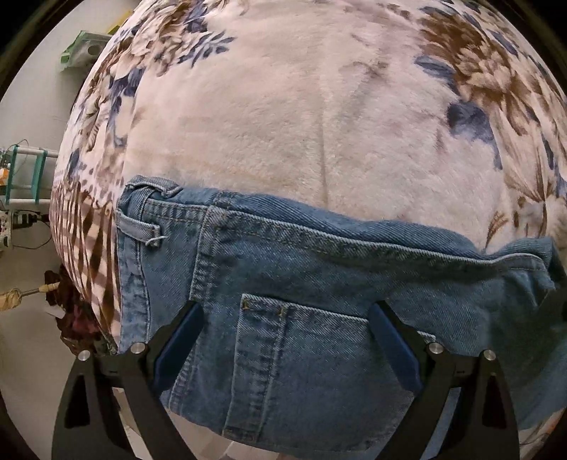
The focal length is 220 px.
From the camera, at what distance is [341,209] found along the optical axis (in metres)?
0.126

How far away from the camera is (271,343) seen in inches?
4.73

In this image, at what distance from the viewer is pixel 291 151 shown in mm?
135

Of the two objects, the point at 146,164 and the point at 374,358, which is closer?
the point at 374,358

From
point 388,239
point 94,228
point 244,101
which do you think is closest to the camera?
point 388,239

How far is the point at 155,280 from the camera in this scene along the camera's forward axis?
143mm

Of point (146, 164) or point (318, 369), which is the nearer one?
point (318, 369)

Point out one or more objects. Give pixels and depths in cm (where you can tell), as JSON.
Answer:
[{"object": "teal rack", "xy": [25, 177]}, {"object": "floral fleece blanket", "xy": [301, 106], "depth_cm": 13.2}, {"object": "green box", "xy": [85, 50]}]

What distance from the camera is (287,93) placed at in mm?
134

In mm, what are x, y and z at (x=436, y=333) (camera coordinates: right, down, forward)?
(96, 58, 95)

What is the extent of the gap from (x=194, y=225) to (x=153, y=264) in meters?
0.053

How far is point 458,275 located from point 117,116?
384 mm

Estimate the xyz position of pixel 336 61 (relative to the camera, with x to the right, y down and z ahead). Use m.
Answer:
(0.047, -0.142, 0.124)

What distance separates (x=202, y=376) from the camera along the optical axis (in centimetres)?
13.3

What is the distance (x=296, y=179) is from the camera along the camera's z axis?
13.5 centimetres

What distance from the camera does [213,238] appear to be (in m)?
0.125

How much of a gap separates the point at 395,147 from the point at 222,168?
123 mm

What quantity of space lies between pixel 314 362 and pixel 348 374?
0.079ft
